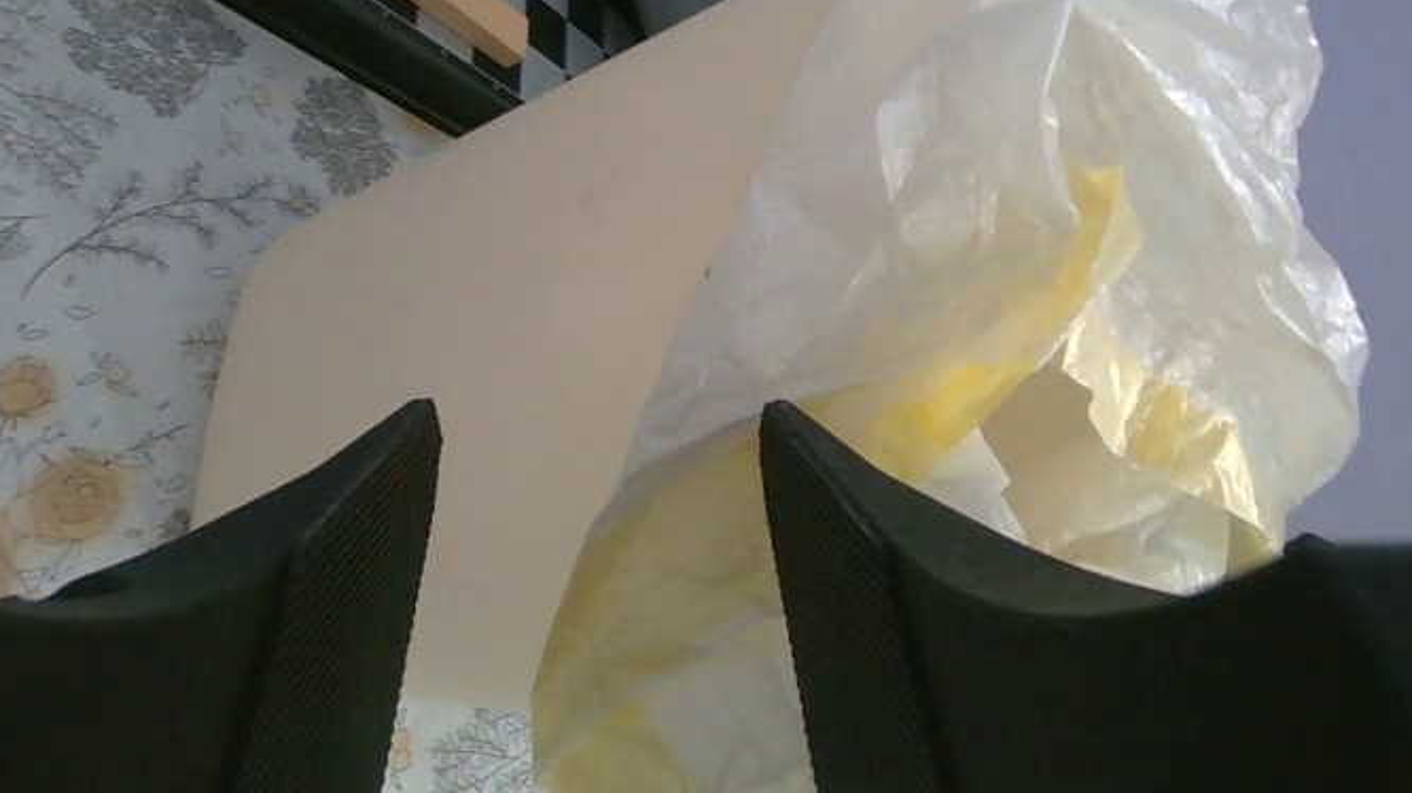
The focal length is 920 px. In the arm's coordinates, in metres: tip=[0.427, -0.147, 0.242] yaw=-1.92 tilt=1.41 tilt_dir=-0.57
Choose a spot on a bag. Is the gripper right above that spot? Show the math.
Bag: pixel (1027, 244)
Going straight down, the gripper lands at: (3, 540)
Offset right in the picture ≈ 0.045 m
Offset up in the picture ≈ 0.030 m
Picture right, in the arm's axes = (cos(yaw), sin(yaw)) = (cos(-1.92), sin(-1.92)) = (-0.342, -0.940)
Picture up, in the arm's axes = (-sin(yaw), cos(yaw)) = (0.940, -0.342)
Move = offset right * picture right + offset up * picture up = 0.045 * (-0.342, -0.940) + 0.030 * (0.940, -0.342) = (0.013, -0.053) m
Target = tip + move = (0.427, -0.147) + (0.013, -0.053) = (0.440, -0.200) m
Length of the move = sqrt(0.013^2 + (-0.053)^2) = 0.055 m
Lined up (within 0.02 m)? 0.055 >= 0.02, so no
